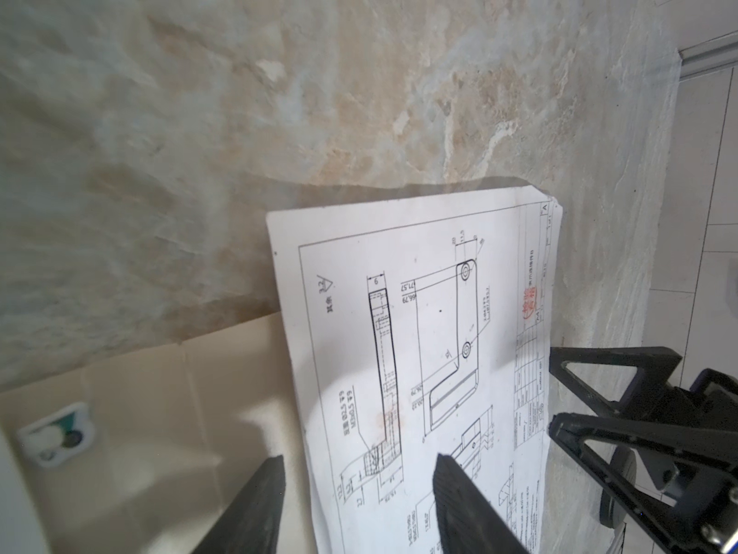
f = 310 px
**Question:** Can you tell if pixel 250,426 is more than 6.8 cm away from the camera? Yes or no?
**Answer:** yes

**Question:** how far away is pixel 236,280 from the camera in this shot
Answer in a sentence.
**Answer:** The depth is 9.0 cm.

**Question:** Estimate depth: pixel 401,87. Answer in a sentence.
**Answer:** I'd estimate 12.6 cm.

